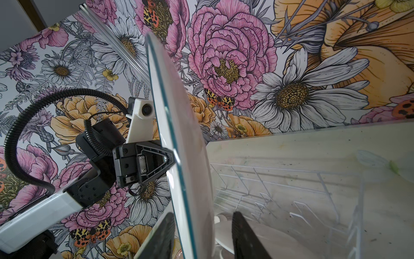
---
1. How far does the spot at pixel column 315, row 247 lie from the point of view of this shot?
The spot at pixel column 315, row 247 is at a depth of 28.4 cm.
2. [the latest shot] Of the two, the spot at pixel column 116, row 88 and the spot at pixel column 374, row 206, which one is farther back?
Measured from the camera, the farther of the spot at pixel column 116, row 88 and the spot at pixel column 374, row 206 is the spot at pixel column 116, row 88.
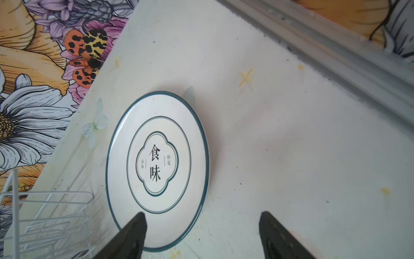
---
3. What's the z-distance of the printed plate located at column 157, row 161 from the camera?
The printed plate located at column 157, row 161 is at a depth of 21.5 cm.
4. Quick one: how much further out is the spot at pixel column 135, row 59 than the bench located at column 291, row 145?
Behind the bench located at column 291, row 145, at a greater camera distance, sits the spot at pixel column 135, row 59, by 15.5 cm.
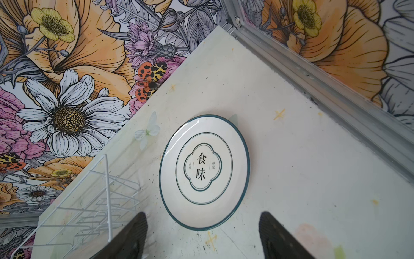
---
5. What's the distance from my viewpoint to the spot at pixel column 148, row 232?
The spot at pixel column 148, row 232 sits 31.7 cm from the camera.
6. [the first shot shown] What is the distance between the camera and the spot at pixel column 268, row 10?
Along the camera's viewing axis, the spot at pixel column 268, row 10 is 33.8 cm out.
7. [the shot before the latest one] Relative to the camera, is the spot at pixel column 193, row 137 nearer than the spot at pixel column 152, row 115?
yes
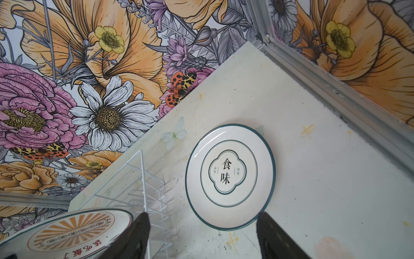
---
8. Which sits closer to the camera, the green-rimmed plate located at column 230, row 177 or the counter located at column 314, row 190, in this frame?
Between the green-rimmed plate located at column 230, row 177 and the counter located at column 314, row 190, the lens is nearest to the counter.
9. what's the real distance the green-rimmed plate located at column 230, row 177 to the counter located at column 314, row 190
The straight-line distance between the green-rimmed plate located at column 230, row 177 and the counter located at column 314, row 190 is 13.8 cm.
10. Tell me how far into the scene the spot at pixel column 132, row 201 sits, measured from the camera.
From where the picture was taken, the spot at pixel column 132, row 201 is about 46.9 cm away.
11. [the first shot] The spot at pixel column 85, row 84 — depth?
The distance between the lens and the spot at pixel column 85, row 84 is 71.3 cm.
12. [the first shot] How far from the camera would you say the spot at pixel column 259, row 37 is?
Seen from the camera, the spot at pixel column 259, row 37 lies at a depth of 38.9 cm.
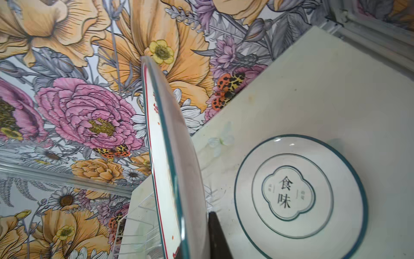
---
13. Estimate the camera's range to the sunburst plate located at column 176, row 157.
The picture puts the sunburst plate located at column 176, row 157 at a depth of 6.9 cm.
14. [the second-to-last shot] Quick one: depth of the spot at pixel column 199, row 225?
The distance from the camera to the spot at pixel column 199, row 225 is 30.7 cm.
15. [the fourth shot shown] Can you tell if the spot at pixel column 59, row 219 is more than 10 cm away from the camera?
yes
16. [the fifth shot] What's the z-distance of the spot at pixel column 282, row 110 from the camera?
The distance between the lens and the spot at pixel column 282, row 110 is 32.9 cm.
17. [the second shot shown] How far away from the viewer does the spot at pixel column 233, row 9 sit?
The estimated depth of the spot at pixel column 233, row 9 from the camera is 19.4 cm.
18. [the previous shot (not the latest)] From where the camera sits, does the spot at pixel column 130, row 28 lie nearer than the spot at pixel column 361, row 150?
no
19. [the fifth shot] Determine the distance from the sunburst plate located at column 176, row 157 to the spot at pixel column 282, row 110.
The estimated distance from the spot at pixel column 282, row 110 to the sunburst plate located at column 176, row 157 is 33.1 cm.
